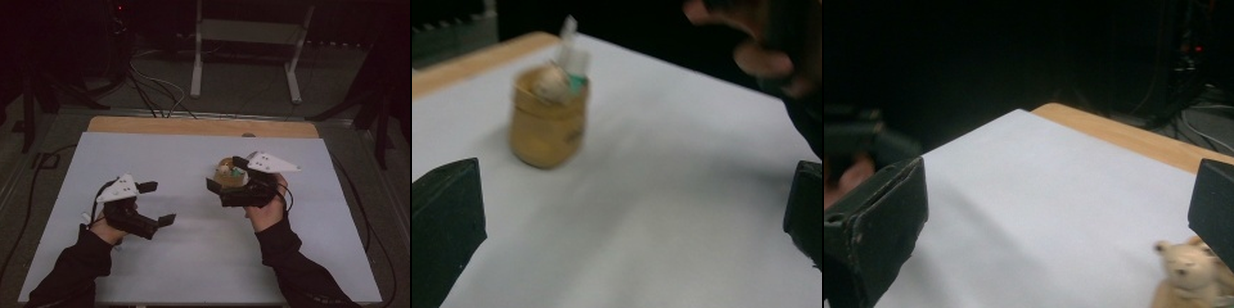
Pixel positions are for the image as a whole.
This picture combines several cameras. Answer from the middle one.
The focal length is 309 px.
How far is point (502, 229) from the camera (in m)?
0.252
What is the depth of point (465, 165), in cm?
7.8
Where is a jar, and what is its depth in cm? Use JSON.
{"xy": [547, 119], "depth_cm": 27.9}
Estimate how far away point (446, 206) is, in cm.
7.0
